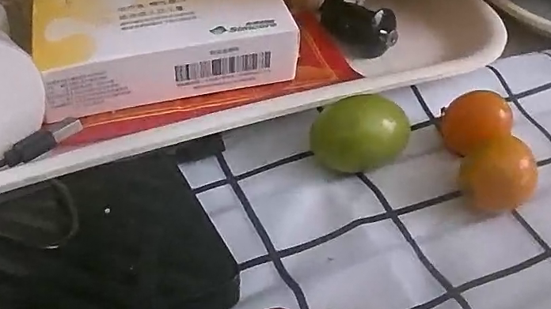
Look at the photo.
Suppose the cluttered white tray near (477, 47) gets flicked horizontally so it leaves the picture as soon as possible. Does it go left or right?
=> right
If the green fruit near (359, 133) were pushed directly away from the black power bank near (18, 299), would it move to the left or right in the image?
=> right
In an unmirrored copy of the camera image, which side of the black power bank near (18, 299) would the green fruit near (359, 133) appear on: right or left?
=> right
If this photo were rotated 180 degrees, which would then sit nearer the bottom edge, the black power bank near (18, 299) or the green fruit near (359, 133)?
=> the green fruit
